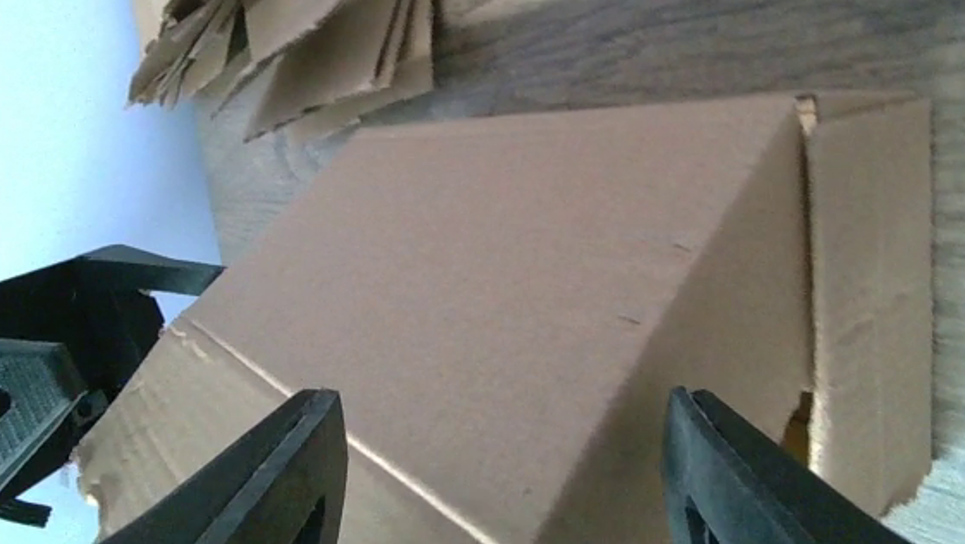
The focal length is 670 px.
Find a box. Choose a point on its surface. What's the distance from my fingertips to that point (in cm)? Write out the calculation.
Where the fingertips would meet: pixel (504, 428), depth ≈ 9.5 cm
Box: pixel (503, 284), depth ≈ 13.0 cm
Ahead = object depth - fingertip depth = 13.0 - 9.5 = 3.5 cm
Right of the fingertips ≈ 0.0 cm
Down from the fingertips ≈ -1.5 cm
Total distance = √(ahead² + right² + down²) = √(3.5² + 0.0² + (-1.5)²) = 3.8 cm
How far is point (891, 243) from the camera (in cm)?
14.1
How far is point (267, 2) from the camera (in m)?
0.425
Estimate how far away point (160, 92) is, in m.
0.557
